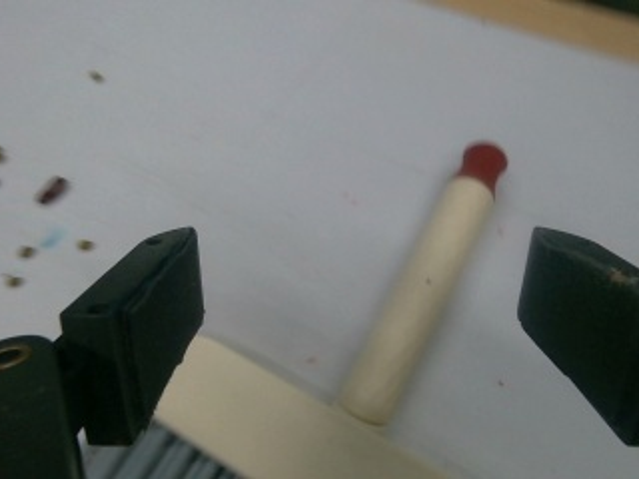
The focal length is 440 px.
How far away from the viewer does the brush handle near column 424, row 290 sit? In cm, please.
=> 19.3
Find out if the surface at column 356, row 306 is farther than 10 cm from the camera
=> yes
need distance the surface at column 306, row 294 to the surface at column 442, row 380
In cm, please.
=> 6.8
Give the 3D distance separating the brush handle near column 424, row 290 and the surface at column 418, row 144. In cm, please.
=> 9.8
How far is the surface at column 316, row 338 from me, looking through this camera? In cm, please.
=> 18.5
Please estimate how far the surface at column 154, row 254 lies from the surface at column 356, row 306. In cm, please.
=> 12.4
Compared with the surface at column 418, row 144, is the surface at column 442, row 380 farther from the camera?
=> no
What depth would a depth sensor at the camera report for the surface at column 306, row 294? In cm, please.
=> 19.6
